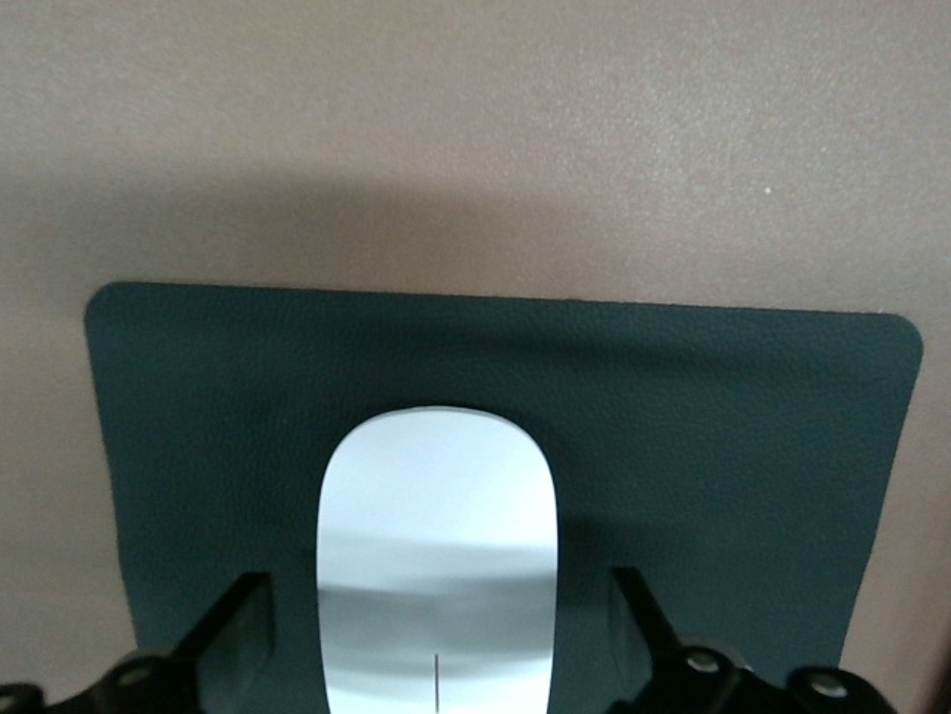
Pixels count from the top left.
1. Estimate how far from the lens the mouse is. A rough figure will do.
Approx. 146 millimetres.
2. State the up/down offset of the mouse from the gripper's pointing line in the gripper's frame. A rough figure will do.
13 millimetres up.
